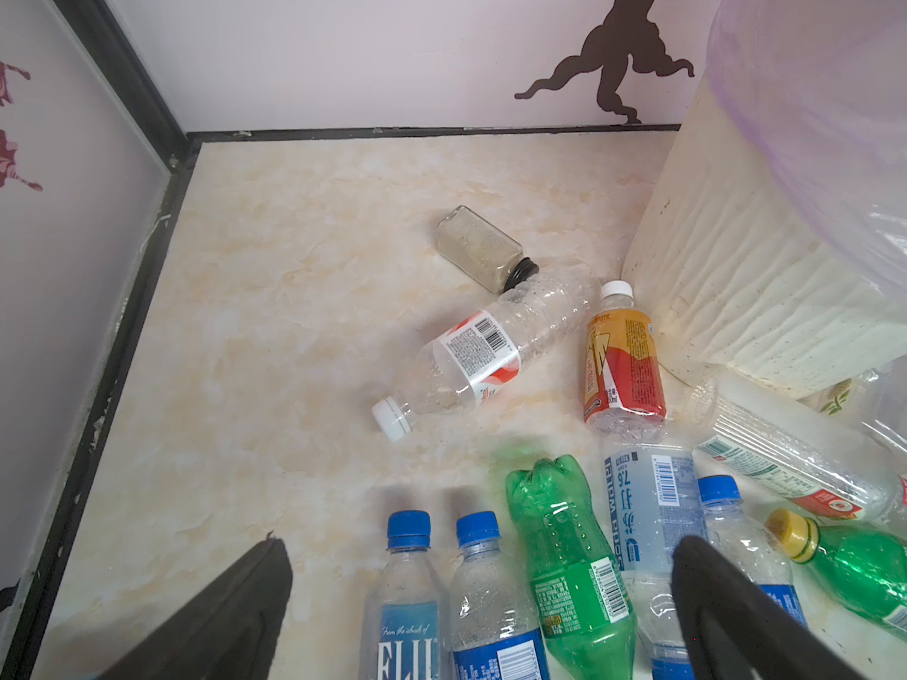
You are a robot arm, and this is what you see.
Verify: TCP axis passes within 1 inch of the black lid.
1: No 2: Yes
1
What planar nudge makes the fingers point straight at the green bottle at [576, 582]?
1: left: 2.5 inches, up: 6.0 inches 2: left: 2.5 inches, down: 6.0 inches 3: right: 2.5 inches, down: 6.0 inches 4: right: 2.5 inches, up: 6.0 inches
3
What depth does the camera see the black lid at?
1: 15.4 inches 2: 7.4 inches
1
How far forward, along the gripper's axis, is the green bottle at [576, 582] from the tips of the jaws?
1: 3.8 inches 2: 8.1 inches 3: 1.8 inches 4: 17.2 inches
1
